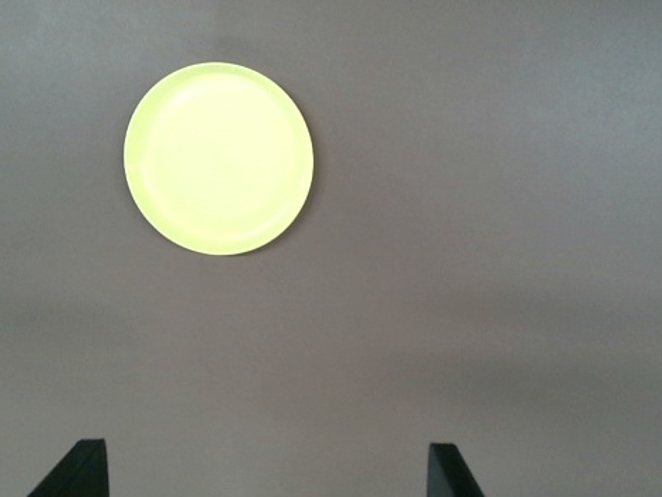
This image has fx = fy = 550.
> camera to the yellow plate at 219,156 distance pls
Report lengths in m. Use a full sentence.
Measured from the camera, the yellow plate at 219,156 is 0.537 m away.
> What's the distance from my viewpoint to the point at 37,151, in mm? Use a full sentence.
The depth of the point at 37,151 is 535 mm.
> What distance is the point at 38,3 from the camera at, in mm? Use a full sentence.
The camera sees the point at 38,3 at a depth of 508 mm.
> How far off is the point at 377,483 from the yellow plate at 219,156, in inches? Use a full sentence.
The yellow plate at 219,156 and the point at 377,483 sit about 15.7 in from each other.
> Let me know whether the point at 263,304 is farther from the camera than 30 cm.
Yes
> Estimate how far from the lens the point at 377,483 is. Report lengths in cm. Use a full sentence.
From the viewpoint of this photo, the point at 377,483 is 61.0 cm away.
